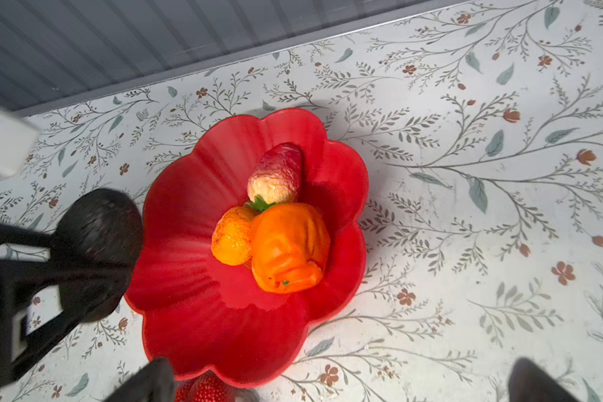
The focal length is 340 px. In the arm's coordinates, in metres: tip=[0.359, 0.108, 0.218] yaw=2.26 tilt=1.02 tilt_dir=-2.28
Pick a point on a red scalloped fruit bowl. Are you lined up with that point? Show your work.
Red scalloped fruit bowl: at (224, 327)
Where the gripper would land if lowered vertically: (410, 387)
Gap right in the picture ≈ -0.167 m
Gap up in the picture ≈ 0.048 m
Picture right, in the arm's axes = (cos(yaw), sin(yaw)) = (cos(2.26), sin(2.26)) = (-0.636, 0.772)
Picture up, in the arm's axes = (-sin(yaw), cos(yaw)) = (-0.772, -0.636)
Move = gap right × picture right + gap up × picture up = -0.167 × (-0.636, 0.772) + 0.048 × (-0.772, -0.636) = (0.069, -0.159) m
New position = tip + move = (0.359, 0.108) + (0.069, -0.159) = (0.428, -0.051) m
Distance to move = √(0.069² + (-0.159)²) = 0.173 m
Lined up (within 0.02 m)? 0.173 ≥ 0.02, so no
